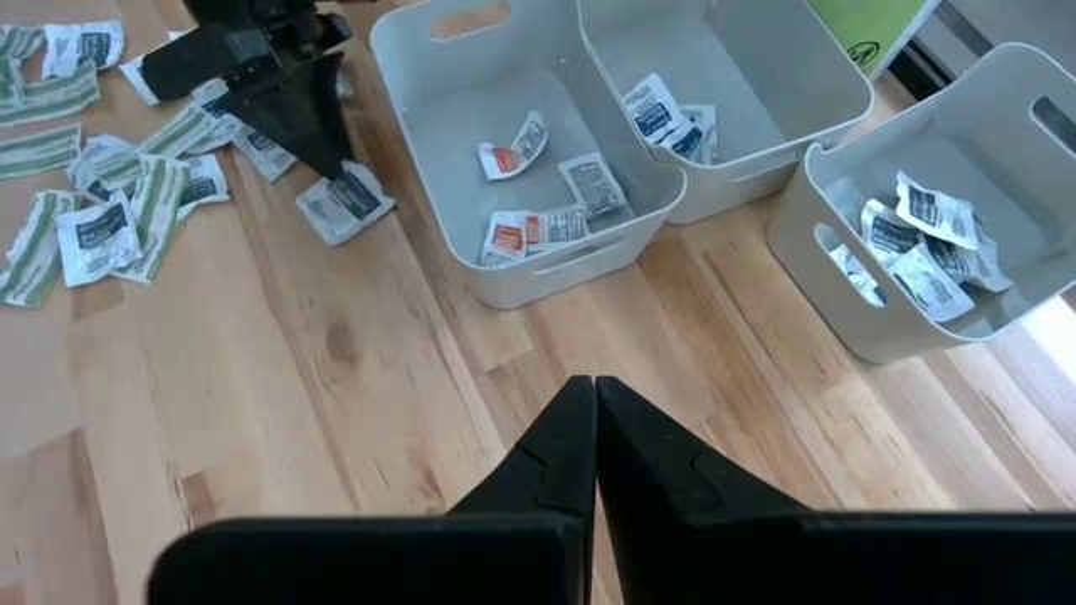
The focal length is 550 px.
- If you stood facing the lens, would the white printed packet at <584, 170> be on your right compared to the green-white strip packet at <31, 271>?
[1] yes
[2] no
- 2
- Which side of the white printed packet at <584, 170> is the midpoint between the green-white strip packet at <31, 271> and the white printed packet at <584, 170>, right or left?
[1] right
[2] left
- 2
